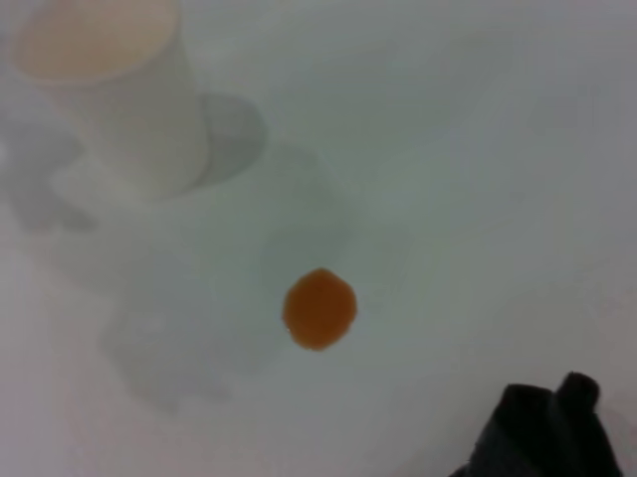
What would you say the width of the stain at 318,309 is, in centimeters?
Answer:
3.4 centimeters
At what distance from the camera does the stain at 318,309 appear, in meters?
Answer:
0.262 meters
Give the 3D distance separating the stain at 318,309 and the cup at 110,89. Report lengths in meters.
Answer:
0.125 meters
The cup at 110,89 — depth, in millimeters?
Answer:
246 millimeters
